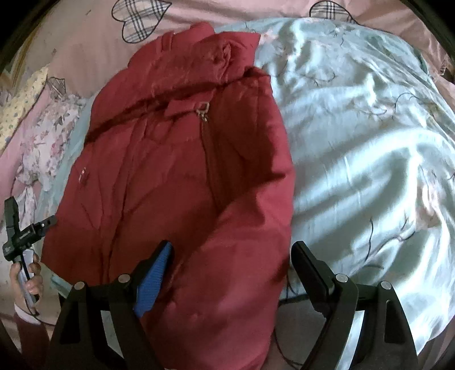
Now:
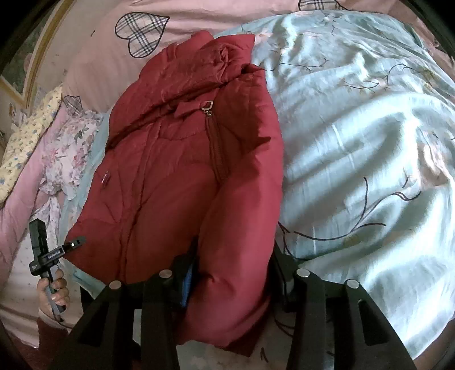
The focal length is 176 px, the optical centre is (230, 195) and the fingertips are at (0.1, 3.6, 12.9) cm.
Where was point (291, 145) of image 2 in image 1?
[298, 171]
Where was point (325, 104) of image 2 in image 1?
[333, 126]
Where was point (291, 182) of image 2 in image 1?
[296, 215]
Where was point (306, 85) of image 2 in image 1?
[314, 101]
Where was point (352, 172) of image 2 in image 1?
[359, 211]
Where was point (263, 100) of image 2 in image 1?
[274, 117]
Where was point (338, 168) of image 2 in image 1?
[346, 206]
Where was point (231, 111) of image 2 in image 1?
[232, 120]
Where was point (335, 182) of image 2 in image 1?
[342, 221]
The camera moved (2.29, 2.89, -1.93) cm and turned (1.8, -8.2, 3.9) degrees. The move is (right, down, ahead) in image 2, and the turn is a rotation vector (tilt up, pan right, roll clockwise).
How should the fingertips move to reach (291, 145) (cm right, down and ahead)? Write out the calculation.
In image 1: (298, 171)
Lens distortion: small
With the camera's turn undone = (298, 171) rotated by (-1.8, 8.2, -3.9) degrees = (327, 169)
Shift in x = 327 − 291 = 36 px
Pixels from centre = 327 − 230 = 97 px
Depth = (focal length × move right − pixels from centre × move ahead) / shift = (176 × 2.29 − 97 × (-1.93)) / 36 = (403.04 − (-187.21)) / 36 = 590.25 / 36 = 16.4 cm
Right of the camera ≈ 6.1 cm
Down from the camera ≈ -5.0 cm
Offset = (right, down, depth) − fingertips = (6.1, -5.0, 16.4) − (0.1, 3.6, 12.9) = (6.0, -8.6, 3.5) cm
Between the fingers? no
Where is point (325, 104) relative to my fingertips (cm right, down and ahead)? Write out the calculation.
In image 1: (333, 126)
Lens distortion: large, but it mostly cancels out here
With the camera's turn undone = (333, 126) rotated by (-1.8, 8.2, -3.9) degrees = (363, 117)
Shift in x = 363 − 325 = 38 px
Pixels from centre = 363 − 230 = 133 px
Depth = (focal length × move right − pixels from centre × move ahead) / shift = (176 × 2.29 − 133 × (-1.93)) / 38 = (403.04 − (-256.69)) / 38 = 659.73 / 38 = 17.4 cm
Right of the camera ≈ 11.8 cm
Down from the camera ≈ -11.3 cm
Offset = (right, down, depth) − fingertips = (11.8, -11.3, 17.4) − (0.1, 3.6, 12.9) = (11.7, -14.9, 4.5) cm
Between the fingers? no
